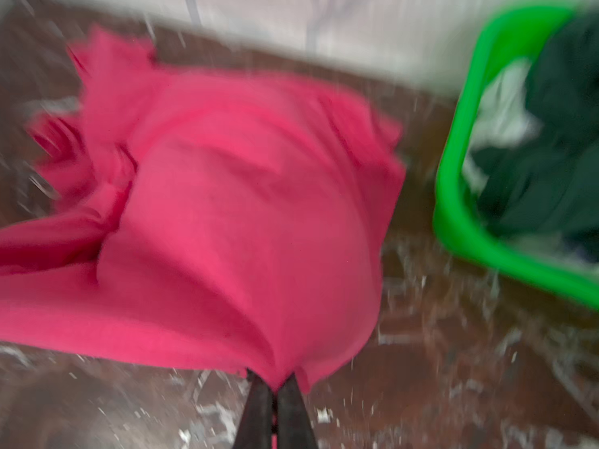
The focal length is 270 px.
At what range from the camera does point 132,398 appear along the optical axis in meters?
0.267

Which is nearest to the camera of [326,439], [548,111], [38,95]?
[326,439]

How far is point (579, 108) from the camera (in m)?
0.276

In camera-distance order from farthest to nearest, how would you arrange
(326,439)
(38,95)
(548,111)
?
(38,95)
(548,111)
(326,439)

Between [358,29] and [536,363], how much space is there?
0.420 metres

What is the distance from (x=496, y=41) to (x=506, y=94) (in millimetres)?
63

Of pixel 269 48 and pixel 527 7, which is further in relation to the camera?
pixel 269 48

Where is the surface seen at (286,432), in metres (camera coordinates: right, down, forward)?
(-0.003, 0.046, 0.065)

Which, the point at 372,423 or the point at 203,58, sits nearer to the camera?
the point at 372,423

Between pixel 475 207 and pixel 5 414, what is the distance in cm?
54.5

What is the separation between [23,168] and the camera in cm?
33.6

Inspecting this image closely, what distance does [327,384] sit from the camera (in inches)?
10.97

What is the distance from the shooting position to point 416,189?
0.340m

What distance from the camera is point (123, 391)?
0.269 meters

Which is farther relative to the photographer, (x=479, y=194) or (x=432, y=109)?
(x=432, y=109)

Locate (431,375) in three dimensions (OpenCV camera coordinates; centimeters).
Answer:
(12.9, 14.0, 28.5)

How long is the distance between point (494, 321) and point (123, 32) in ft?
2.041

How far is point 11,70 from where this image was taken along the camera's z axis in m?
0.382

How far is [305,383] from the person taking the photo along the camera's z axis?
107mm

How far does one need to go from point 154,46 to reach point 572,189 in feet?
1.725

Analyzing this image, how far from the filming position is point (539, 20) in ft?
0.968

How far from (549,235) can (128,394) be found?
1.387ft

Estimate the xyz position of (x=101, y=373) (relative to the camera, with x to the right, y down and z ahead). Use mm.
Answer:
(-214, 150, 272)
